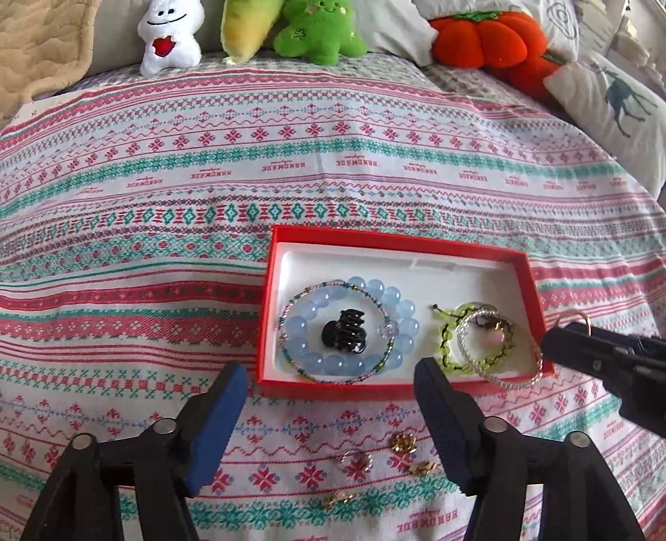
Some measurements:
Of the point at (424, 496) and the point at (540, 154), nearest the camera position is the point at (424, 496).
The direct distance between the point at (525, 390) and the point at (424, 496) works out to 124 millimetres.
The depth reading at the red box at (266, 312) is 162 millimetres.
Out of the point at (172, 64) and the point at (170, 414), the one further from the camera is the point at (172, 64).
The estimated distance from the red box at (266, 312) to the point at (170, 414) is 99 millimetres.
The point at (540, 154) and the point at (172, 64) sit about 640 millimetres from each other.
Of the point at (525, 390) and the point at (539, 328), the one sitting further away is the point at (525, 390).
